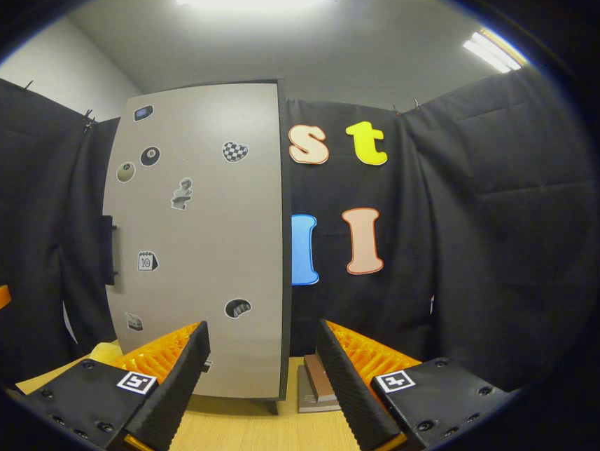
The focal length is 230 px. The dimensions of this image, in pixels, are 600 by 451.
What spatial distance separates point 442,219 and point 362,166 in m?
0.425

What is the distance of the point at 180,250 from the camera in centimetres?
32.7

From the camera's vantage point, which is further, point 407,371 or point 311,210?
point 311,210

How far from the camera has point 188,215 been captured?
332 millimetres

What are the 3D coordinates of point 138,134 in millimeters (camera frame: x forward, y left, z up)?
(317, 301, 208)

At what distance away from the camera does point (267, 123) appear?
36.5 cm

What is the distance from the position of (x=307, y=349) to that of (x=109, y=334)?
0.803 m

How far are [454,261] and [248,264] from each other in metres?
0.775

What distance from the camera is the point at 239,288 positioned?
34.3cm

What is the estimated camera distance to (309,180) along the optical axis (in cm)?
87.5

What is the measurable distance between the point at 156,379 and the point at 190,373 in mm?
36

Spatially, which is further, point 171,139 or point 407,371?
point 171,139

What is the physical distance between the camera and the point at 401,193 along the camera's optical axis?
35.77 inches

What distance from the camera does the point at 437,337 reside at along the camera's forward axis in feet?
2.213

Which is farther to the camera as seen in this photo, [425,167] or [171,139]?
[425,167]

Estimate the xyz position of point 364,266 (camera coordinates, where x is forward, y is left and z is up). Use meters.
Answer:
(0.848, -0.259, -0.181)

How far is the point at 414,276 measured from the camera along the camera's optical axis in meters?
0.824
